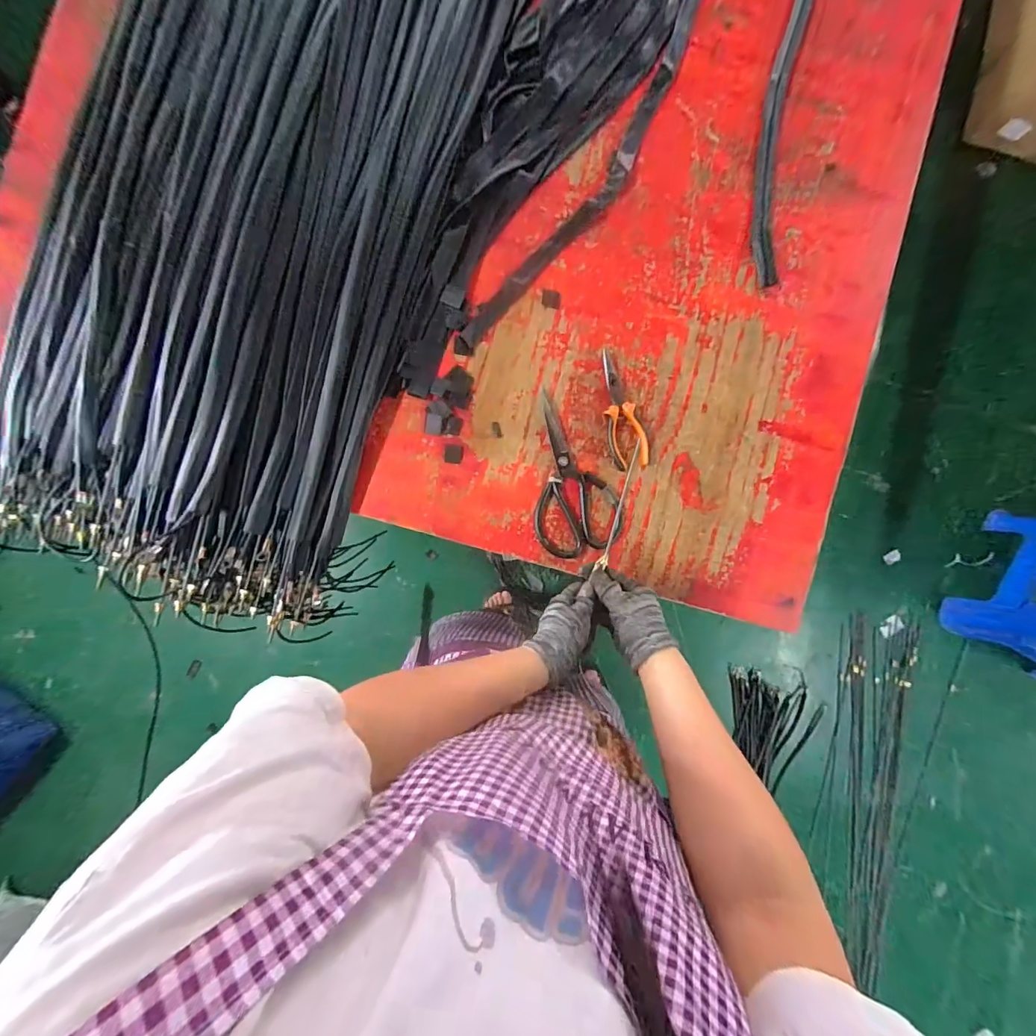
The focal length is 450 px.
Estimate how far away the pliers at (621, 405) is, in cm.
61.9
